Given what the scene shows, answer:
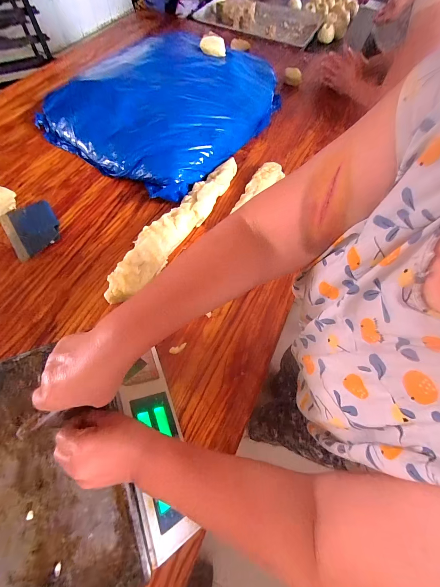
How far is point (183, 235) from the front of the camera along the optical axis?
2.010 ft

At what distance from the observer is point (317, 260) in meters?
0.288

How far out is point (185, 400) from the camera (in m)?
0.480

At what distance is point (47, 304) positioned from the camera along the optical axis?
0.557 meters

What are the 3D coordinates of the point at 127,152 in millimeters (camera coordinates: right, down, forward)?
(-260, -394, 693)

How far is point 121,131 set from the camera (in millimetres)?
712

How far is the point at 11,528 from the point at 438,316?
0.513 metres

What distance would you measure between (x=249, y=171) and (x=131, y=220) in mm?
396

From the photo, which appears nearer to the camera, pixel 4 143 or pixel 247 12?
pixel 4 143

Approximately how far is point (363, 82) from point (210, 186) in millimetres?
895

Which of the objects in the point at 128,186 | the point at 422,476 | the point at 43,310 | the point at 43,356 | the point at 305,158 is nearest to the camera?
the point at 422,476

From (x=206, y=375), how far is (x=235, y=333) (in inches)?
4.33

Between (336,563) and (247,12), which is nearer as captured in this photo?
(336,563)

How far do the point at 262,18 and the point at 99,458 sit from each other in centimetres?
227.3

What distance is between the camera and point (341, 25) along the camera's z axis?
4.509ft

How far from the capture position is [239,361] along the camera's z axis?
0.520 metres

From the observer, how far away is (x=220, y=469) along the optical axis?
0.944ft

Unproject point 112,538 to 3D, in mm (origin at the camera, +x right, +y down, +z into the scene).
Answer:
(-132, 301, 305)

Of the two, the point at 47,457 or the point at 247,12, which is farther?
the point at 247,12

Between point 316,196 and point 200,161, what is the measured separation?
579 millimetres

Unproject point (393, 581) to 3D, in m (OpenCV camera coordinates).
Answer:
(0.128, 0.213, 0.183)

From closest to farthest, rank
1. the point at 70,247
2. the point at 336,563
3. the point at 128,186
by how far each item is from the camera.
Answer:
the point at 336,563, the point at 70,247, the point at 128,186

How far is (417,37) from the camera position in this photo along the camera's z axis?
639 mm
